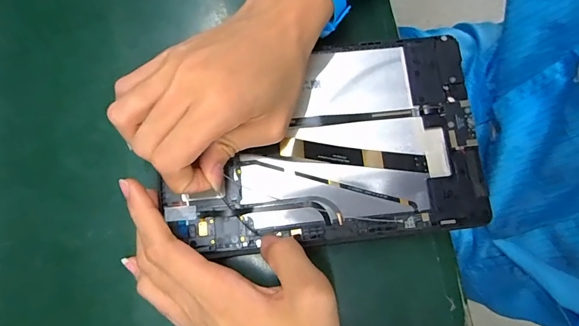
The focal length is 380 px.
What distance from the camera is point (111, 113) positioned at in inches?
9.04

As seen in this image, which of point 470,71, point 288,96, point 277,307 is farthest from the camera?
point 470,71

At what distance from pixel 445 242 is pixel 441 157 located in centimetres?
6.8

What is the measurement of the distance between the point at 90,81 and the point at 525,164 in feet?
1.229

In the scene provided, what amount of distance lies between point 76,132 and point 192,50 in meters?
0.143

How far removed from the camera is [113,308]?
28.6cm

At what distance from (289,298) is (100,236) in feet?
0.547

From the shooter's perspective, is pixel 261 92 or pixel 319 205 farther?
pixel 319 205

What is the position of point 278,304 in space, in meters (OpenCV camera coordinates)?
(-0.007, 0.084, 0.225)

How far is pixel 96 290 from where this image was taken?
11.36 inches

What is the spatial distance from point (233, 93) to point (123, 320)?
0.633 ft

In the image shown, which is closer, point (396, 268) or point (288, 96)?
point (288, 96)

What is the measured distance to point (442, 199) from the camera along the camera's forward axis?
281mm

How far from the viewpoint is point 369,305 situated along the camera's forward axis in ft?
0.949

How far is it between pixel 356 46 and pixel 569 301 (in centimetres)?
33.3

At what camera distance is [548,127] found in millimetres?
292

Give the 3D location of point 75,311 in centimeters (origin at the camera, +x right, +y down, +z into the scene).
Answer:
(-16.1, 11.2, 28.5)

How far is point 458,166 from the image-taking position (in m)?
0.287

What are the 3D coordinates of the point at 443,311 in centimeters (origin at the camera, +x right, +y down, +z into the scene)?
(11.8, 11.3, 29.0)

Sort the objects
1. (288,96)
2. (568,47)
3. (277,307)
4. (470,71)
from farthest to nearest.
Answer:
1. (470,71)
2. (568,47)
3. (288,96)
4. (277,307)

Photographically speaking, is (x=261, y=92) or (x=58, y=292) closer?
(x=261, y=92)

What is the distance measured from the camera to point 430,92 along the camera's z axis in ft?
0.983

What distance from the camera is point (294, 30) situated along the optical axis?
0.259 meters
